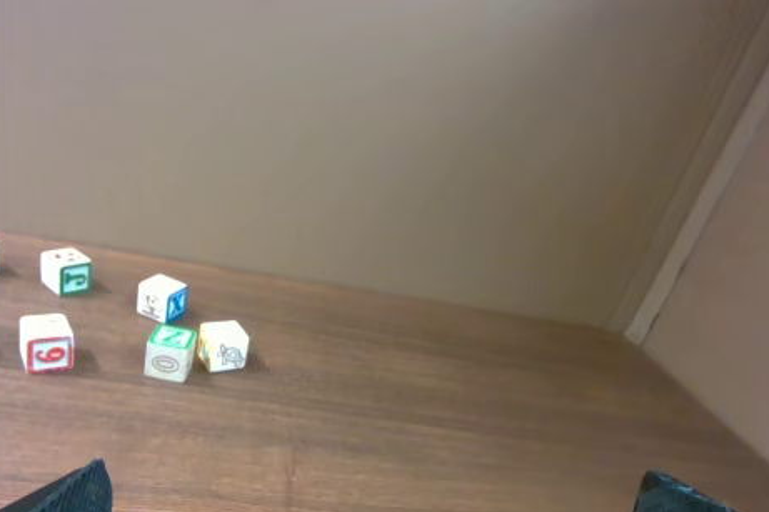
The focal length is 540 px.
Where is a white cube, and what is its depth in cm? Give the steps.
Position in the image: (224, 339)
Edge pixels: (223, 322), (223, 371)
Size in pixels = 371 - 322 = 49 px
Actual size: about 3.9 cm
Depth = focal length * actual size / size in pixels = 540 * 3.9 / 49 = 43.0 cm
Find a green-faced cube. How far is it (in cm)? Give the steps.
Position in the image: (172, 341)
Edge pixels: (164, 379), (175, 327)
Size in pixels = sqrt((175 - 164)^2 + (379 - 327)^2) = 53 px
Actual size: about 4.0 cm
Depth = focal length * actual size / size in pixels = 540 * 4.0 / 53 = 40.8 cm
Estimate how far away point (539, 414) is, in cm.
50.0
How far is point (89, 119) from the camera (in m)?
0.532
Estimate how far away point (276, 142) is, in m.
0.570
